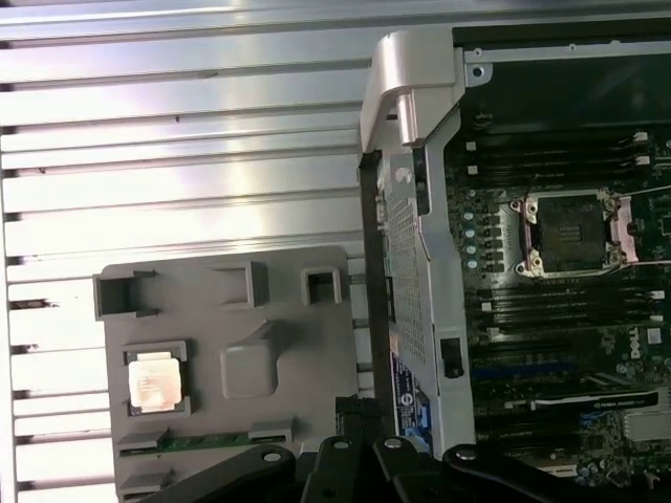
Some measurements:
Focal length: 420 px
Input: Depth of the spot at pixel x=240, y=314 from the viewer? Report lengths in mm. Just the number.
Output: 364
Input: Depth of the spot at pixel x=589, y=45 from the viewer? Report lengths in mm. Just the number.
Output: 214
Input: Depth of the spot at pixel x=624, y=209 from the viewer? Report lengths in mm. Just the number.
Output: 354
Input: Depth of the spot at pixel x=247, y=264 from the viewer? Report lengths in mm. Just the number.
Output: 328
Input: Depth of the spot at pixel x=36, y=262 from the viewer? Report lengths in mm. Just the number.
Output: 370
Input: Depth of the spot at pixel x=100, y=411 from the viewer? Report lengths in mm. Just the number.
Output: 365
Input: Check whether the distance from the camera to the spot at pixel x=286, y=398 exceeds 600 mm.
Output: no
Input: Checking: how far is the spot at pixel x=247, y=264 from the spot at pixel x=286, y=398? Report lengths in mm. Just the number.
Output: 126
